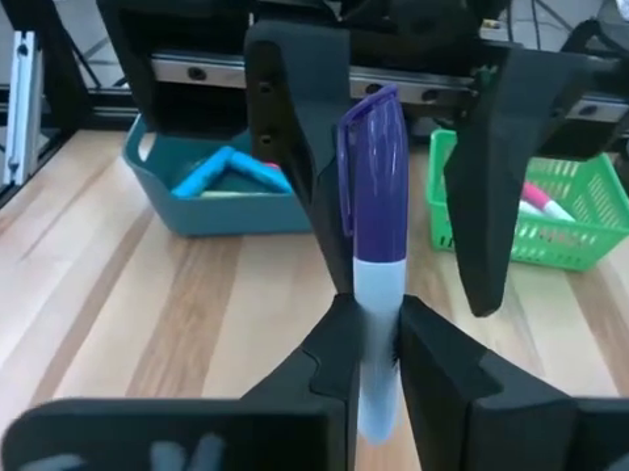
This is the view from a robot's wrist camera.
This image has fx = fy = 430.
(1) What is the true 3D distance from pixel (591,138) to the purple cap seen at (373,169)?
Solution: roughly 12.4 cm
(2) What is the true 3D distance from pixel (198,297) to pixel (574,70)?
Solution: roughly 27.1 cm
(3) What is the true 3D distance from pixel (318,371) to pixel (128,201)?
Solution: roughly 38.1 cm
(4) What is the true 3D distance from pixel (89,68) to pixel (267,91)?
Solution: roughly 45.7 cm
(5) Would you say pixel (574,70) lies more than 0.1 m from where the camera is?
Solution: Yep
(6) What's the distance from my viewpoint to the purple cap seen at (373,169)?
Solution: I'd estimate 9.0 cm.
